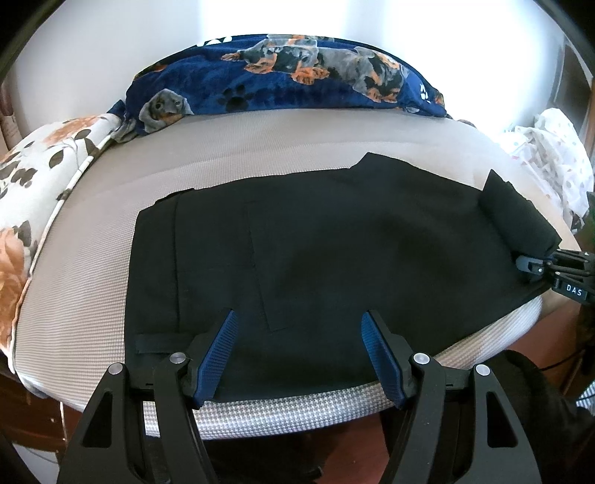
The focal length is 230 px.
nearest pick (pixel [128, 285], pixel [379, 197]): Pixel [128, 285]
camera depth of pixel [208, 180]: 26.7 cm
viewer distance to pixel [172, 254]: 16.3 cm
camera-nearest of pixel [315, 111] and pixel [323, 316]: Pixel [323, 316]
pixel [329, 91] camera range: 40.3 cm
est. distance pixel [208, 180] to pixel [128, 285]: 17.2 cm
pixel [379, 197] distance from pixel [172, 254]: 20.1 cm
